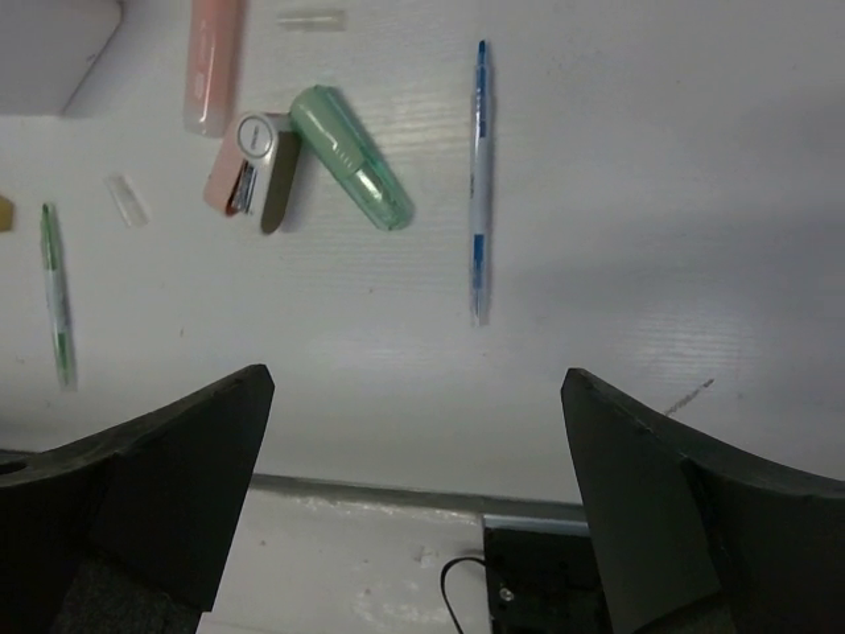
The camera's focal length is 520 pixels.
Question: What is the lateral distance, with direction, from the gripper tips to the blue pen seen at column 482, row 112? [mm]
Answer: right by 29

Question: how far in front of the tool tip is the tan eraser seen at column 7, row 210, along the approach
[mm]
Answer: 200

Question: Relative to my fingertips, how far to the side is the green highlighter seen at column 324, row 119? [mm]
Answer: left by 52

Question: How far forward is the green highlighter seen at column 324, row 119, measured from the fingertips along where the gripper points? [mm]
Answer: 167

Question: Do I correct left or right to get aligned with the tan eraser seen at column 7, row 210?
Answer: left

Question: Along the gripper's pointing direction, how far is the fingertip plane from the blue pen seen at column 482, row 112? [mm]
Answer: 161

